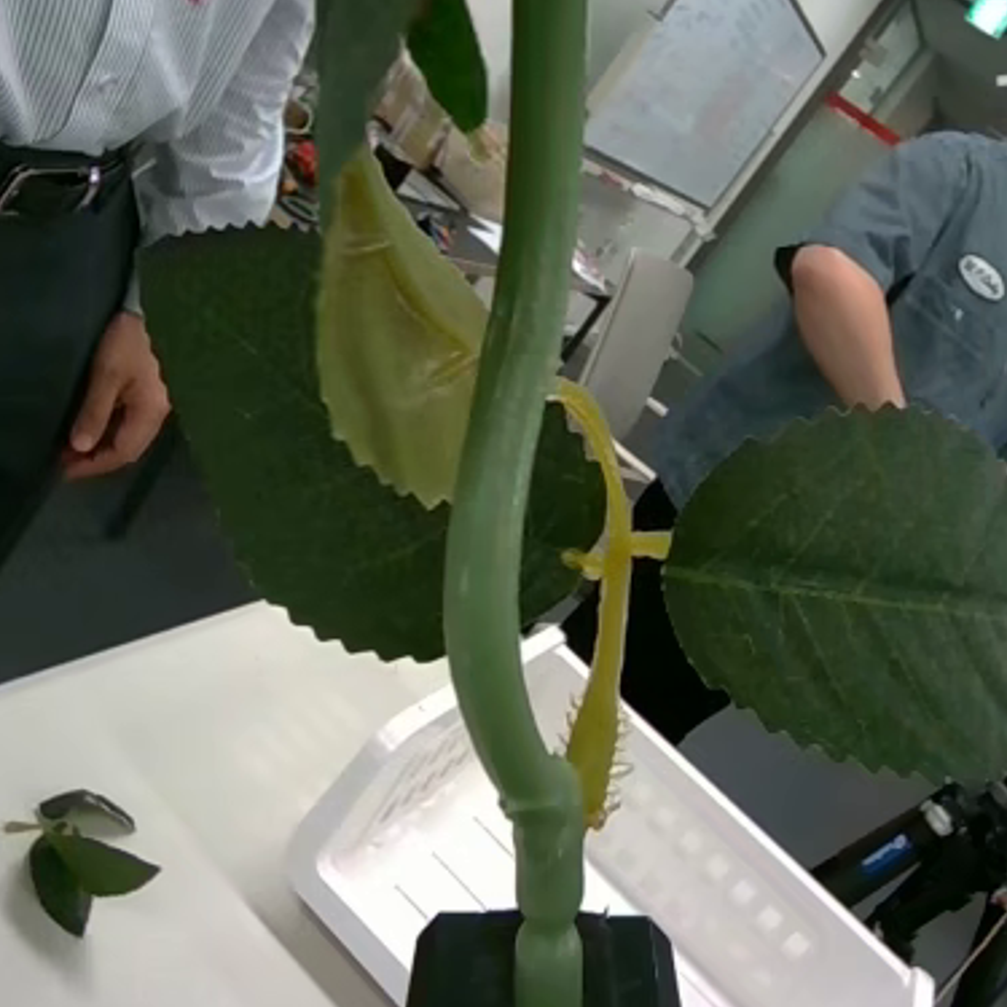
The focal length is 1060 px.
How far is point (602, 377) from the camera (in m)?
2.02
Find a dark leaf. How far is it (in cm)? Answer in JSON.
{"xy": [52, 882], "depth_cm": 52.0}
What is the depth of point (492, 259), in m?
2.54
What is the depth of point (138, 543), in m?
2.04
